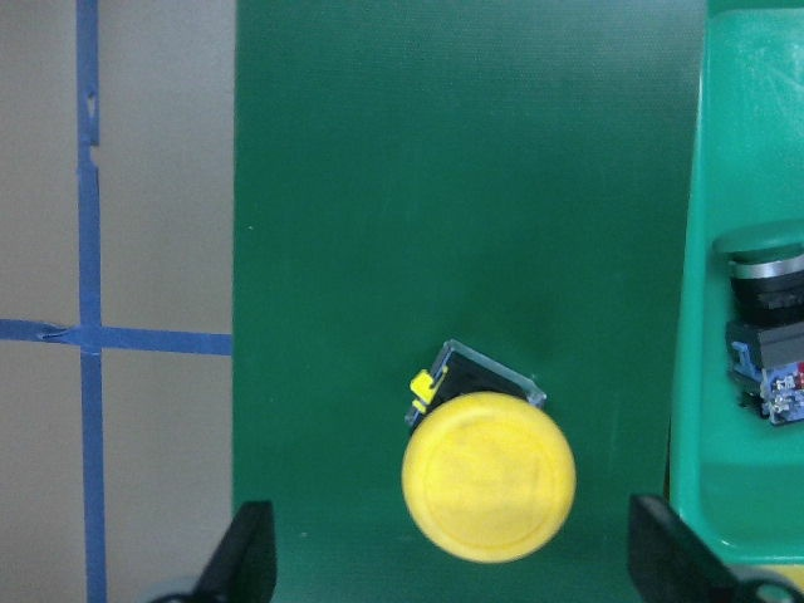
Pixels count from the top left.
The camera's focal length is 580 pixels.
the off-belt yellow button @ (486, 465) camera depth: 14.6cm.
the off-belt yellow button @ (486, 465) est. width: 4.3cm.
